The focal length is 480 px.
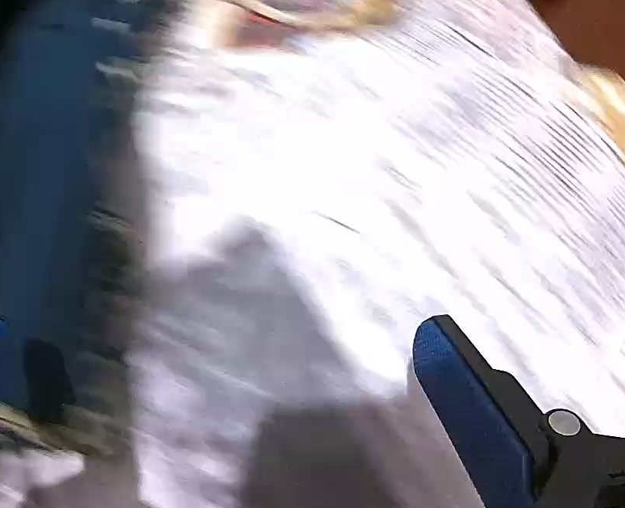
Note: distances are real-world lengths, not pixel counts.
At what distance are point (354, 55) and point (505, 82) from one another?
3.27 inches

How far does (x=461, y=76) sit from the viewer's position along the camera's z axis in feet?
0.72

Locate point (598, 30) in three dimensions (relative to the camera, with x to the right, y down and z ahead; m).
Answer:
(0.817, -0.549, 1.024)

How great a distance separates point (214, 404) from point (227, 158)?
94mm

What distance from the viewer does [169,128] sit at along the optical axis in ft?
0.60

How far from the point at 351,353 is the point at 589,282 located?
10.1cm

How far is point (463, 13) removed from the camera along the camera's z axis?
0.871 ft

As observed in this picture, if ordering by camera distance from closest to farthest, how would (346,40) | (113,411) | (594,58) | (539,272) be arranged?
(113,411) → (539,272) → (346,40) → (594,58)

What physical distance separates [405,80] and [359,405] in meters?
0.14

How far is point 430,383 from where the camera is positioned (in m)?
0.11

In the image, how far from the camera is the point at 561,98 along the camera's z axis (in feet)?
0.72

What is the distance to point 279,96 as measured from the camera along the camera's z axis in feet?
0.65

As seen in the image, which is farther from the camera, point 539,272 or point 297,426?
point 539,272

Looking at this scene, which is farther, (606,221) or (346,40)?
(346,40)

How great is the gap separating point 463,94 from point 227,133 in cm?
11.5

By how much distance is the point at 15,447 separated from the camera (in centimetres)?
12.7

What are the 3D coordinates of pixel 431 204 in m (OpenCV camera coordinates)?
(0.047, -0.018, 0.182)

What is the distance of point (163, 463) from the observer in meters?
0.14

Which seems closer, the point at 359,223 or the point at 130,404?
the point at 130,404

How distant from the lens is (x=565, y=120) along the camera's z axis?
21.1cm

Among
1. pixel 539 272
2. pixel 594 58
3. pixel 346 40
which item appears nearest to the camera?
pixel 539 272

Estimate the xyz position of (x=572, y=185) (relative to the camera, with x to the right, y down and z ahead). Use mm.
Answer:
(118, -25, 189)

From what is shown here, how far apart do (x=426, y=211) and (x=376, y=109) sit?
5.3 cm
